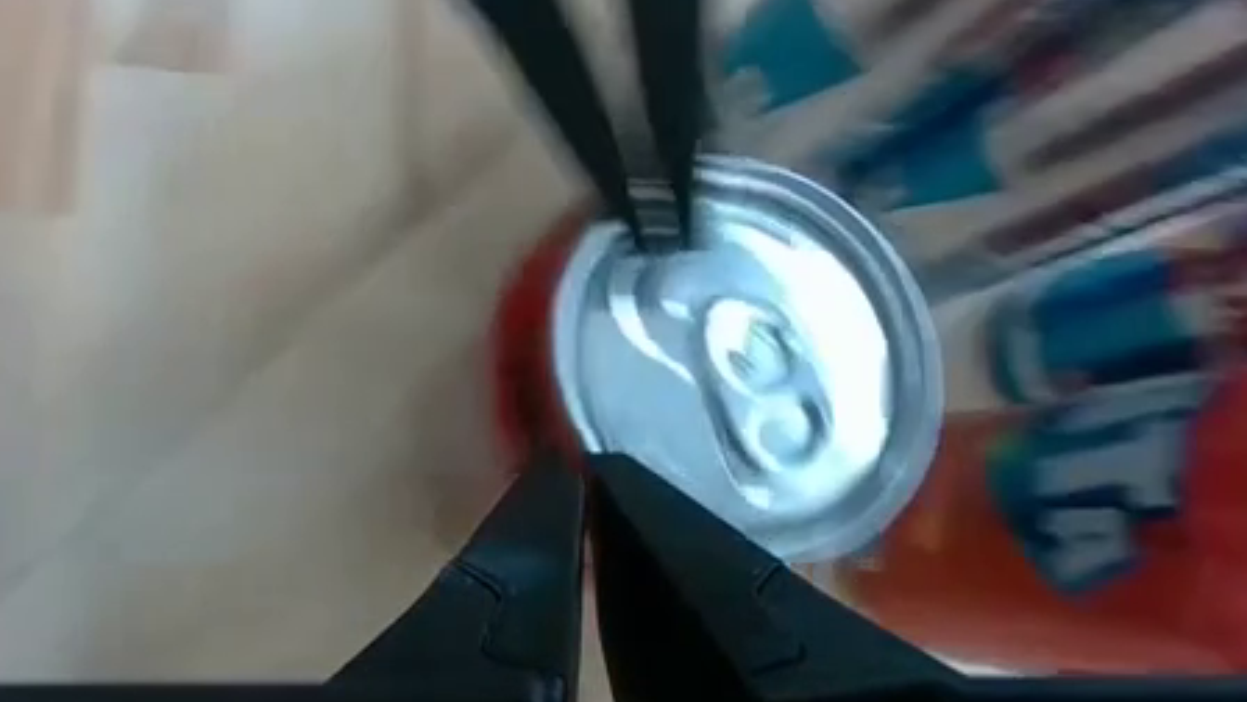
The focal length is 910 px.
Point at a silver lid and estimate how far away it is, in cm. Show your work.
Pixel: (750, 369)
Opposite edges: (577, 246), (934, 447)
Apparent span = √((934 − 577)² + (447 − 246)²) = 410 px
True span ≈ 5.7 cm
Depth = focal length × true span ÷ apparent span = 910 × 5.7 ÷ 410 = 12.7 cm
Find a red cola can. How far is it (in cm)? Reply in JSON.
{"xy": [1156, 527], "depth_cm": 15.5}
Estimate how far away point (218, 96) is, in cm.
28.1
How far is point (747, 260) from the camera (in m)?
0.12
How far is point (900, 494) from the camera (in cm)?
12.2
